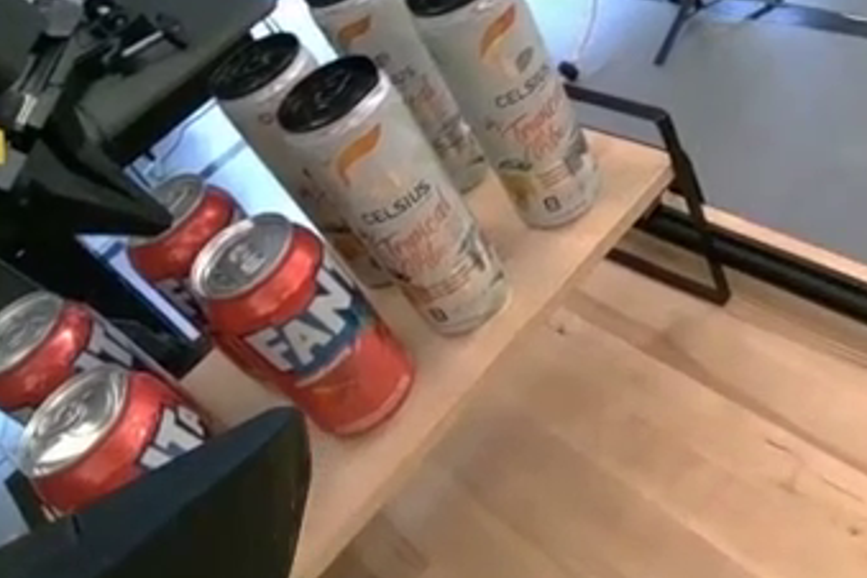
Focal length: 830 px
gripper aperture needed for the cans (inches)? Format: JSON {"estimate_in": 2.6}
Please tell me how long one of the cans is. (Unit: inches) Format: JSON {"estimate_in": 4.9}
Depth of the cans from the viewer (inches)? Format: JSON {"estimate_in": 15.4}
